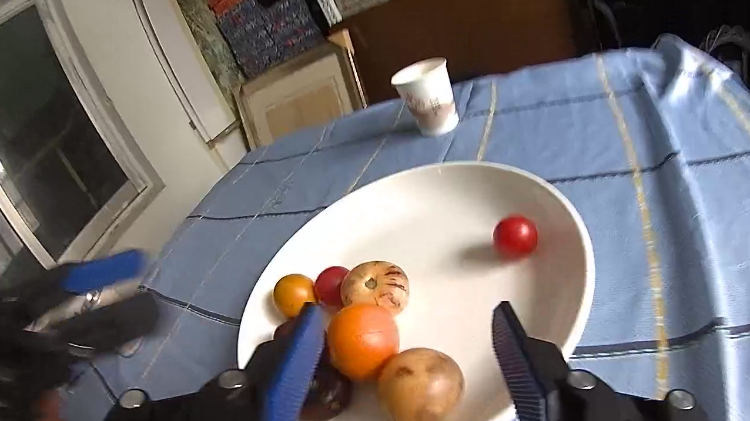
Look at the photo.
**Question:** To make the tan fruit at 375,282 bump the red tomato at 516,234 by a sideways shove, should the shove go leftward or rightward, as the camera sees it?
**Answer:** rightward

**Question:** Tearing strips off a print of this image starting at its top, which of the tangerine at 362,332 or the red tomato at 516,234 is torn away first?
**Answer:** the red tomato

